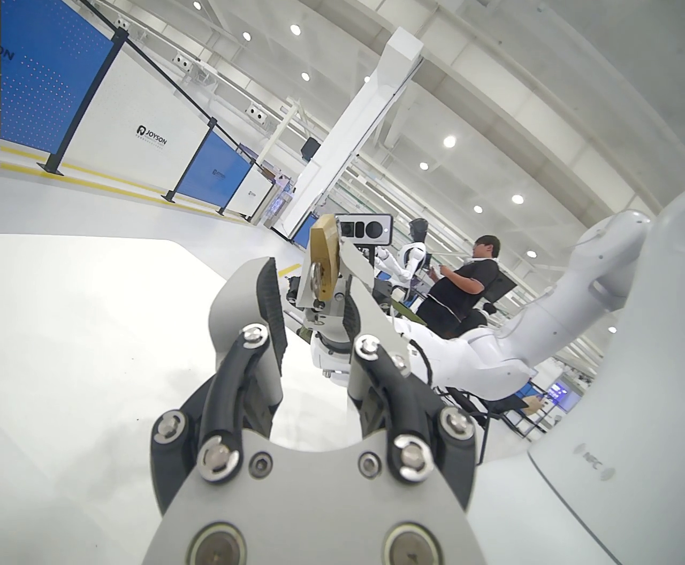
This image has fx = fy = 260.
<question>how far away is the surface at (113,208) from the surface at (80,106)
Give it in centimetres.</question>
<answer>approx. 75.5 cm</answer>
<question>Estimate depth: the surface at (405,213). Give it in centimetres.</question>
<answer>approx. 655.1 cm</answer>
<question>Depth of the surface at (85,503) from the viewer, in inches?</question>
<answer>approx. 6.6 in</answer>
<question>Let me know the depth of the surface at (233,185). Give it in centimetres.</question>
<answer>approx. 433.4 cm</answer>
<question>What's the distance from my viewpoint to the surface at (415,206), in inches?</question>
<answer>approx. 255.3 in</answer>
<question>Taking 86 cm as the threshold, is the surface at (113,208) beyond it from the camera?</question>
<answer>yes</answer>
